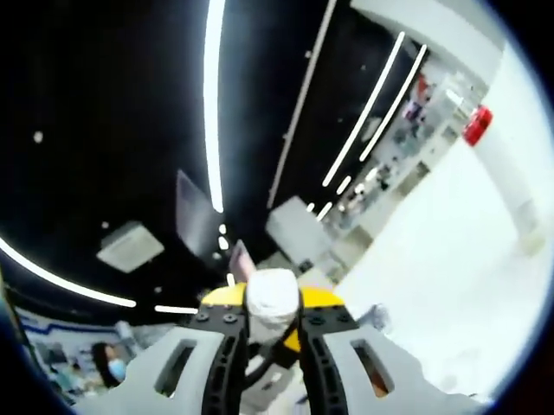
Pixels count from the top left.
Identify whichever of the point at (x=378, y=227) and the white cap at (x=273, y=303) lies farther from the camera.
The point at (x=378, y=227).
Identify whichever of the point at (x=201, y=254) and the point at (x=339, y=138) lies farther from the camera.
The point at (x=339, y=138).
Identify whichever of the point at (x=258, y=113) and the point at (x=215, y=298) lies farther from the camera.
The point at (x=258, y=113).
